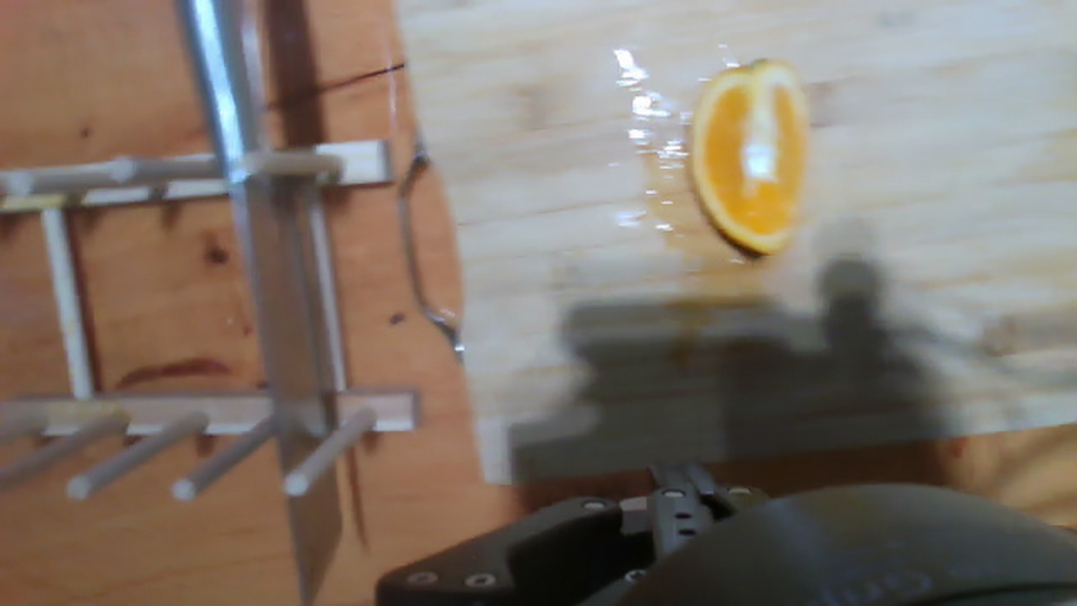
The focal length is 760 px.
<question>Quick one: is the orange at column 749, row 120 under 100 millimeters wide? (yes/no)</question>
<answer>yes</answer>
